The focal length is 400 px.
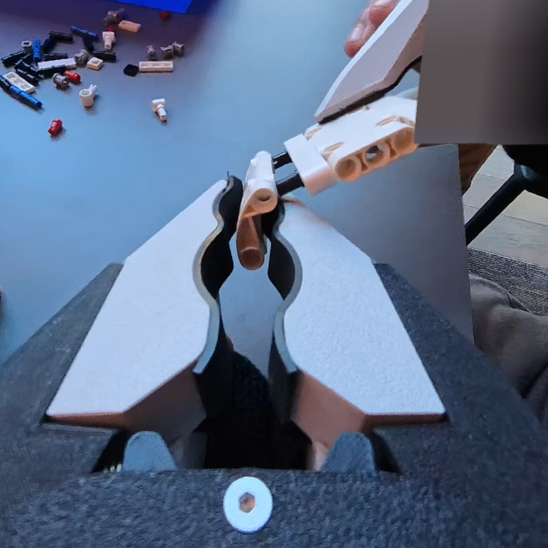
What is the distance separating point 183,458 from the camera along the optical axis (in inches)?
5.93

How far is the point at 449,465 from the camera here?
6.3cm

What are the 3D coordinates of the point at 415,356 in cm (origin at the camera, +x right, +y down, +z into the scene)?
(2.6, 1.4, 7.7)

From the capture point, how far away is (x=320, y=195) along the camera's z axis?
0.234 metres

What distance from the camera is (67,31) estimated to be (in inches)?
11.02

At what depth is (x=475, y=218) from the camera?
0.716 meters

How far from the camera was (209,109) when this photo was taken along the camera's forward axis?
258 millimetres

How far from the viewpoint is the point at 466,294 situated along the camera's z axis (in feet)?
0.702

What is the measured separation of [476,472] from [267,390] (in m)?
0.114

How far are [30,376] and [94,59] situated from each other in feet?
0.882

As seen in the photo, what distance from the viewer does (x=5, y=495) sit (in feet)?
0.184

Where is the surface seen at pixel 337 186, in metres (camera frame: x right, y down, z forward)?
(0.038, -0.056, 0.240)

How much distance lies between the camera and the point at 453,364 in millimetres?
76

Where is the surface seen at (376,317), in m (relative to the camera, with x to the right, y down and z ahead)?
(0.021, 0.008, 0.085)
